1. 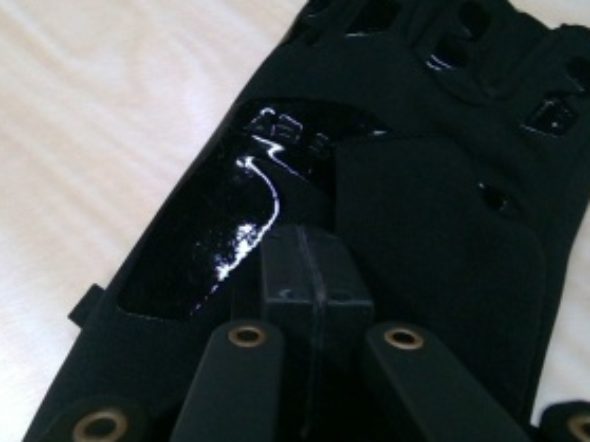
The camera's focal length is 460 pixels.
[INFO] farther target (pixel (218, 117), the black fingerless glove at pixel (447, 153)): Pixel (218, 117).
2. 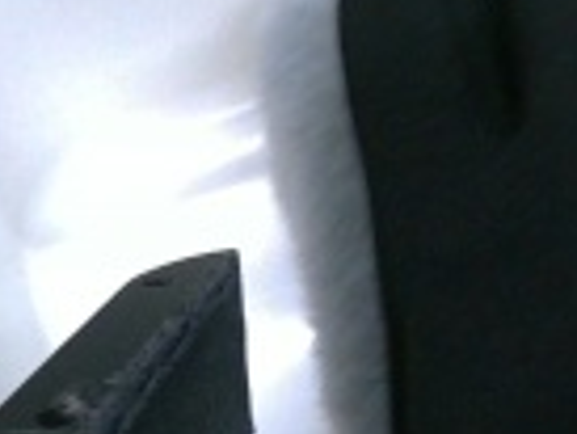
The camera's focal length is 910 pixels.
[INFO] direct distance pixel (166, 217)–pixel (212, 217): 0.011 metres.
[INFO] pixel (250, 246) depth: 0.234 metres.
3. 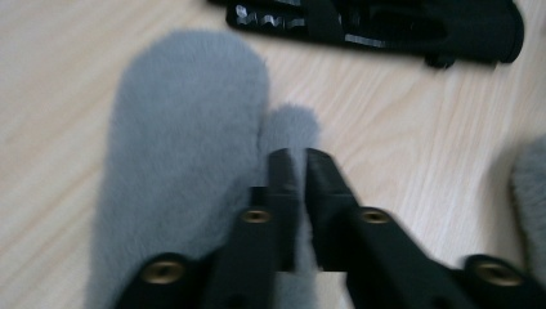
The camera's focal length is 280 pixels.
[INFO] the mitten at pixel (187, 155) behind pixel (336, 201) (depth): 0.067 metres.
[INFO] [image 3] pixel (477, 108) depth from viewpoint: 0.175 metres.
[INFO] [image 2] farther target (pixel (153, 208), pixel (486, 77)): Pixel (153, 208).
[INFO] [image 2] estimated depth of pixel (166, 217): 0.240 metres.
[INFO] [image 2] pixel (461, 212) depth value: 0.196 metres.
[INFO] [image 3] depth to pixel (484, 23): 0.180 metres.
